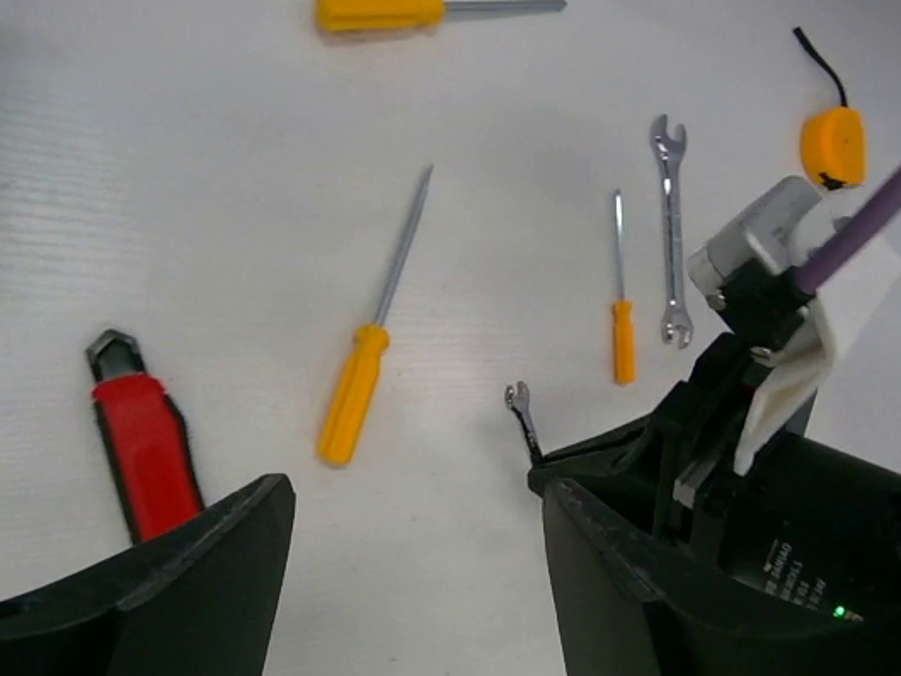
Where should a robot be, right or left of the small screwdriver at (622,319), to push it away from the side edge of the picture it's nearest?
right
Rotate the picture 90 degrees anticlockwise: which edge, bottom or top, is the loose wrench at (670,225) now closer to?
top
